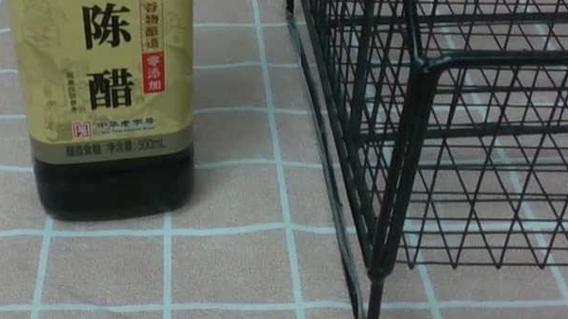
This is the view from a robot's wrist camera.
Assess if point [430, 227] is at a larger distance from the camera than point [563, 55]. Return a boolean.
true

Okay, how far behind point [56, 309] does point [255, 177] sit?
6.8 cm

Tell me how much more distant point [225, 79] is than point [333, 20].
6.0 cm

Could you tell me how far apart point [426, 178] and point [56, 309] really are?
16.9 cm

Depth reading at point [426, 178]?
38.0 cm

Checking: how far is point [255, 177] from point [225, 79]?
7.9 cm

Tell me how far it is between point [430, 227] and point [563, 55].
13.9 cm

